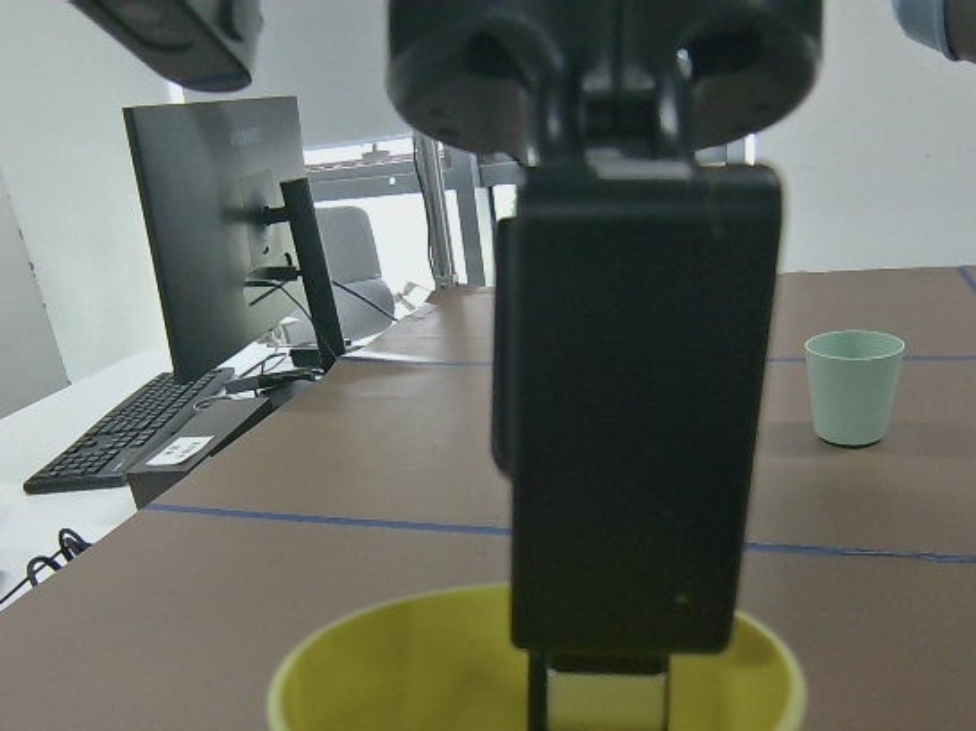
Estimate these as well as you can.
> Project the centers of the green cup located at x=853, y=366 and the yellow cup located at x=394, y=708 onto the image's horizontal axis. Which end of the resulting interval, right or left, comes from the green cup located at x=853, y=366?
right
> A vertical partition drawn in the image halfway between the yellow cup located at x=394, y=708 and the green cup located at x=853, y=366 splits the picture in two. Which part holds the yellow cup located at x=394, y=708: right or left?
left
